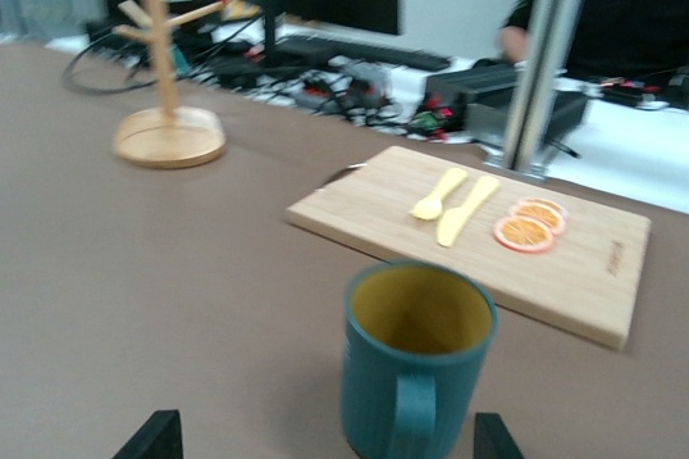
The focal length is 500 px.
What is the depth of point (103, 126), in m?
0.72
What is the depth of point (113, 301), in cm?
39.4
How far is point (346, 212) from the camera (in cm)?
51.5
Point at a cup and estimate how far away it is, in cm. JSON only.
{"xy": [418, 364], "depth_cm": 23.2}
